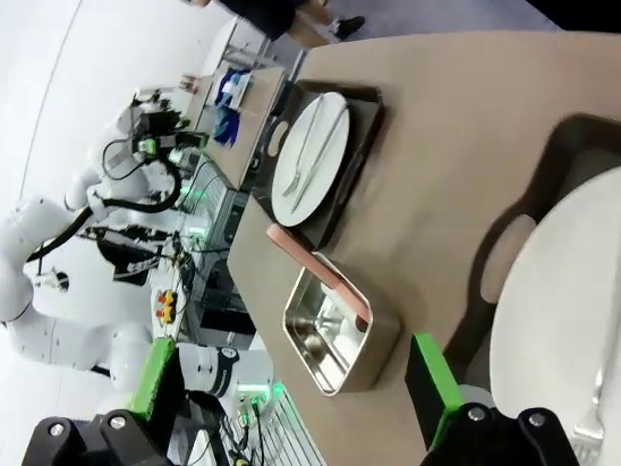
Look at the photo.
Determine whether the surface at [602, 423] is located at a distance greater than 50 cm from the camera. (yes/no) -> No.
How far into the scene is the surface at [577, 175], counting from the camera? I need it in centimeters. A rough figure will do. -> It's roughly 30 cm from the lens.
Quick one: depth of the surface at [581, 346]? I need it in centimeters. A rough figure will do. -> The surface at [581, 346] sits about 26 cm away.
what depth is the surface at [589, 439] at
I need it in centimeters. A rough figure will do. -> 23 cm.
